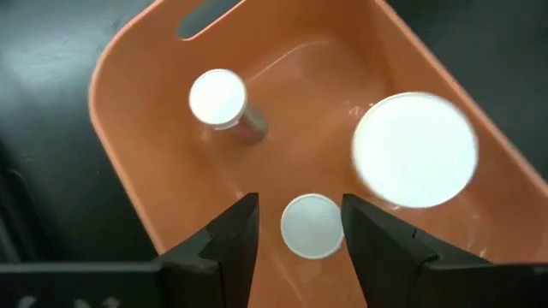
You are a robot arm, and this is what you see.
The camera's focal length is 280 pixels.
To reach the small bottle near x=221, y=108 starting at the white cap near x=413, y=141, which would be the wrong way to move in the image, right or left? right
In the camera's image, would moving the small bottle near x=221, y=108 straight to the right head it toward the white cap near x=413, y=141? yes
